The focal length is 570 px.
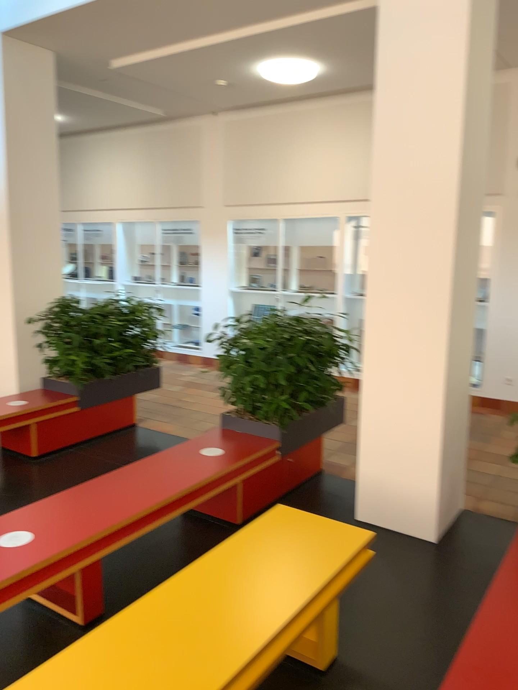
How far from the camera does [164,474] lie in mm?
3217

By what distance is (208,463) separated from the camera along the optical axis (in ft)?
11.1

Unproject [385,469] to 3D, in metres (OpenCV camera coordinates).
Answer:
(0.78, 0.80, 3.50)

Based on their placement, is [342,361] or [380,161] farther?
[342,361]

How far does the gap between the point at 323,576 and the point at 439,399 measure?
1.47 m

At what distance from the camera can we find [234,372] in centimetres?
393

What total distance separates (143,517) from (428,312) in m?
1.89

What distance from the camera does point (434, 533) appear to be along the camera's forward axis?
3.40 meters

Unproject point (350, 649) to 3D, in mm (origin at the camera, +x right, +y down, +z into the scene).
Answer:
(396, 1334, 2451)

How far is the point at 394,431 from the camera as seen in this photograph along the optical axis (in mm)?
3439

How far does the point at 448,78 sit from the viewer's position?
3039mm

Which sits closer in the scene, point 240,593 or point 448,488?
point 240,593

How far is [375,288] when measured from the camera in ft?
11.1

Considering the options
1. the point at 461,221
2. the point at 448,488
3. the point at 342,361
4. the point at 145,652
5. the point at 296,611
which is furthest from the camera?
the point at 342,361

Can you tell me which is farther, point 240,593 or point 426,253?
point 426,253

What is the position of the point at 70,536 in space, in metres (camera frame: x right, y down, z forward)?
(-0.81, 0.86, 2.47)

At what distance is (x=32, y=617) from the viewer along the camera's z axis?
8.68ft

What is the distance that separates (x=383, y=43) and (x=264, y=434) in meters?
2.50

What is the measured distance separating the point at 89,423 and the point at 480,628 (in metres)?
3.77

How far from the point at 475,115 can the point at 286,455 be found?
93.7 inches

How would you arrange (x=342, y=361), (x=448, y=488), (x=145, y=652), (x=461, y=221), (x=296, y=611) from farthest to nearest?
1. (x=342, y=361)
2. (x=448, y=488)
3. (x=461, y=221)
4. (x=296, y=611)
5. (x=145, y=652)

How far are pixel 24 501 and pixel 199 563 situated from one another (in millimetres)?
2252

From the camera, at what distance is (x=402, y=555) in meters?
3.24
